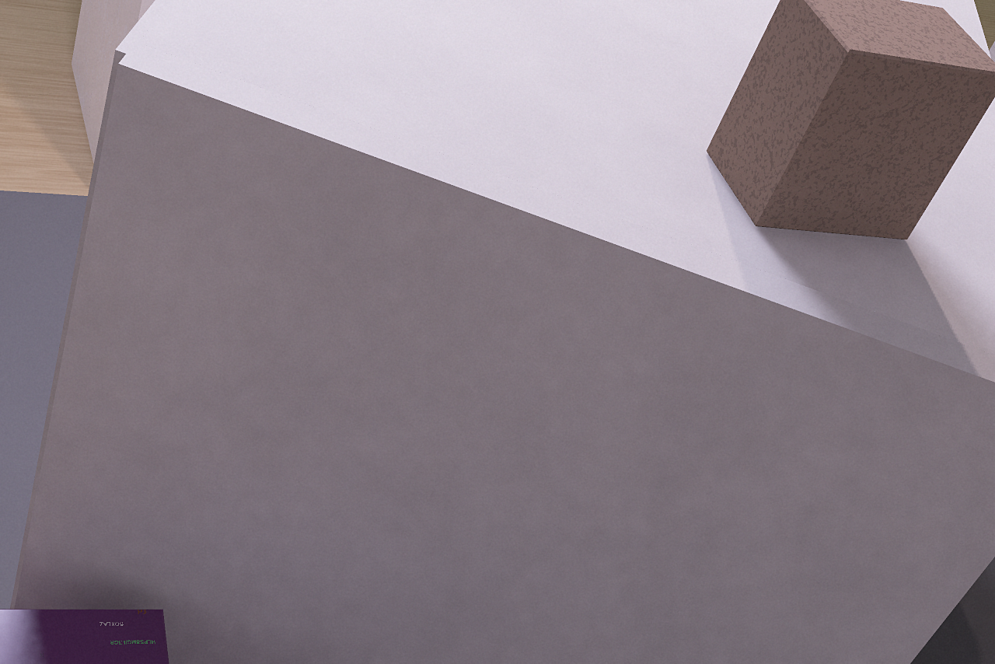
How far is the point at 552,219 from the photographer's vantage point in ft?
1.413

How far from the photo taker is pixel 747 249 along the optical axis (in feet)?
1.492

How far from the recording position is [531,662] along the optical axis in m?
0.542

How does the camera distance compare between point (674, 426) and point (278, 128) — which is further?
point (674, 426)

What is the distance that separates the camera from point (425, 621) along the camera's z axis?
53.7 centimetres

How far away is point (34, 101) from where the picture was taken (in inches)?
91.30

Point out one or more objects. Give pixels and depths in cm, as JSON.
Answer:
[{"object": "box", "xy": [851, 116], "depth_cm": 44.5}]

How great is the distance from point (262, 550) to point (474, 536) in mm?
79

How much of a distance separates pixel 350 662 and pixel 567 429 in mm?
146

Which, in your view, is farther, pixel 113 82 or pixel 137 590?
pixel 137 590

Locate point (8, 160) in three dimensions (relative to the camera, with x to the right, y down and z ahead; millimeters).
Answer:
(-724, -254, 2186)

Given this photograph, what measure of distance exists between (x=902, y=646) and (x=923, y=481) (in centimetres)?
7.6

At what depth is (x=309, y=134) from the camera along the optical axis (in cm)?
42.4

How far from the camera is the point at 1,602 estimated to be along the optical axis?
2.111 ft

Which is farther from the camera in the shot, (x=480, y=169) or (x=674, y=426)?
(x=674, y=426)

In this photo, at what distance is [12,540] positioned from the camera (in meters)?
0.670

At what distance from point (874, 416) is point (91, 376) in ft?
0.833

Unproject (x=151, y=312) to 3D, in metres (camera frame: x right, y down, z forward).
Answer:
(-0.110, -0.006, 0.471)
